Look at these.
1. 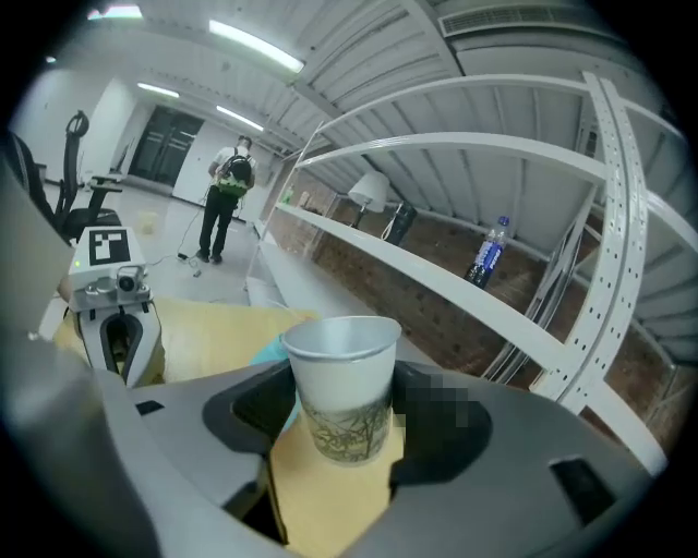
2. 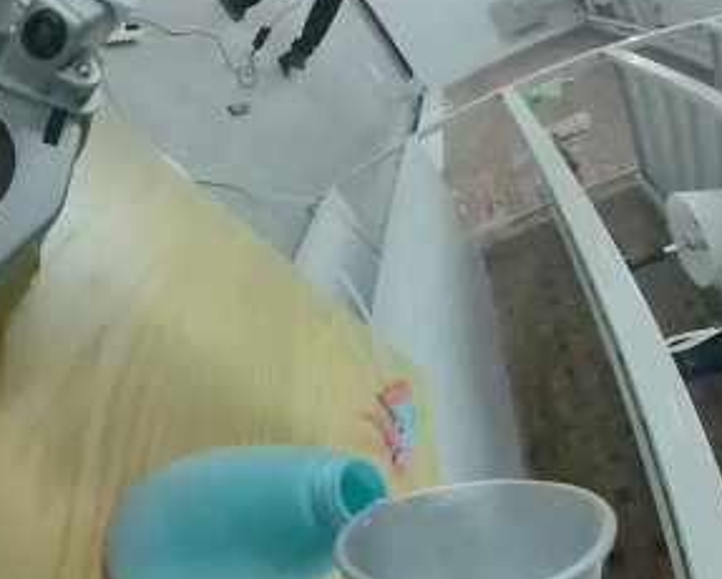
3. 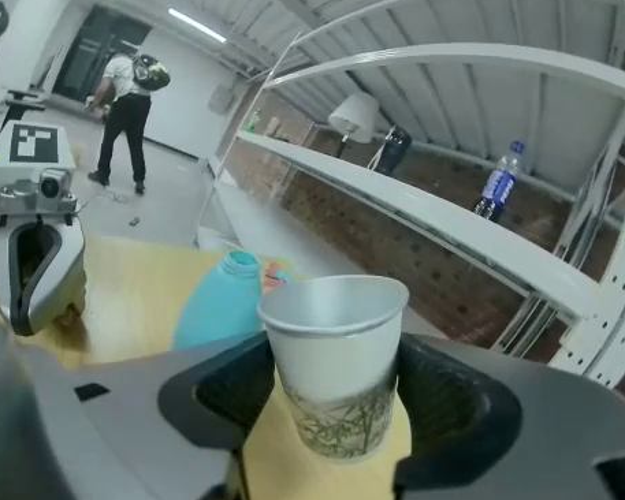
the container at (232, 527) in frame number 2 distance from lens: 0.4 ft.
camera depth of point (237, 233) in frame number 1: 11.2 ft.
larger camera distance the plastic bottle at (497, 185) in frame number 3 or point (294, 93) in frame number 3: Point (294, 93) in frame number 3.
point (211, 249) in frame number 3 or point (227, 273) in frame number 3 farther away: Point (211, 249) in frame number 3.
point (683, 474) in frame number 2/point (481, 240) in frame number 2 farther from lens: Point (481, 240) in frame number 2.
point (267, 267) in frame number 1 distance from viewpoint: 8.5 ft.
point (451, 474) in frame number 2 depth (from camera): 2.1 ft.
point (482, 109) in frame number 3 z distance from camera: 1.5 ft.
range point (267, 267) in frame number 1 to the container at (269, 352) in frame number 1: 9.0 ft.
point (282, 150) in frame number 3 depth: 2.5 ft.
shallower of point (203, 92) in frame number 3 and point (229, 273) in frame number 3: Point (229, 273) in frame number 3.
